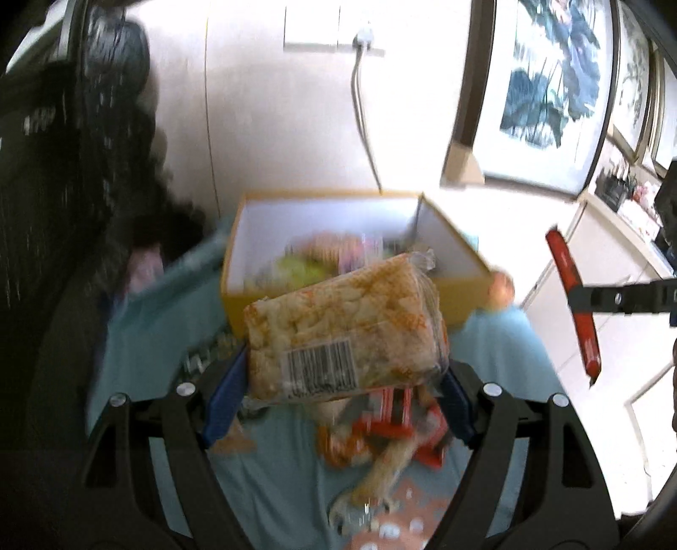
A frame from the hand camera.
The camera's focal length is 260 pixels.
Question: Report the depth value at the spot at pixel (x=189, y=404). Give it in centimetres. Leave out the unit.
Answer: 6.3

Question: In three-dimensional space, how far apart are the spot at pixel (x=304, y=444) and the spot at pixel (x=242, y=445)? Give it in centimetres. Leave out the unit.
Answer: 6.8

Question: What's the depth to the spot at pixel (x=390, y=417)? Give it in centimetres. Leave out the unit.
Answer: 23.6

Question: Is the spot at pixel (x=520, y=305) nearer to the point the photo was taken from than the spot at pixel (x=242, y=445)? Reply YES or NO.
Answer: NO

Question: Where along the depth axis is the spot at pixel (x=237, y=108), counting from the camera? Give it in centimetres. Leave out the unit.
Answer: 35.0

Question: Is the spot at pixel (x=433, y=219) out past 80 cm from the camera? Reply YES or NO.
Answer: NO

